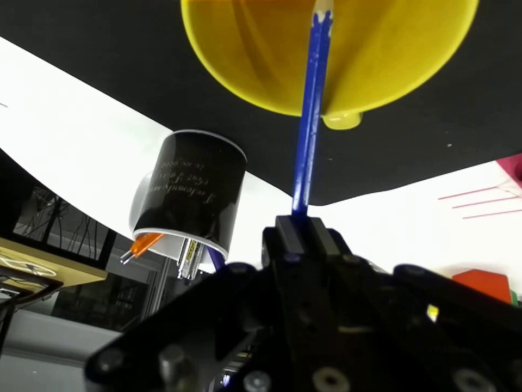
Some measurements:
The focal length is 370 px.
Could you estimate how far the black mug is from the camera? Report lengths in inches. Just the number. 12.3
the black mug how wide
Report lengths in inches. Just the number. 3.2
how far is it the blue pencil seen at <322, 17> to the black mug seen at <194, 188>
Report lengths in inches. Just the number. 7.9
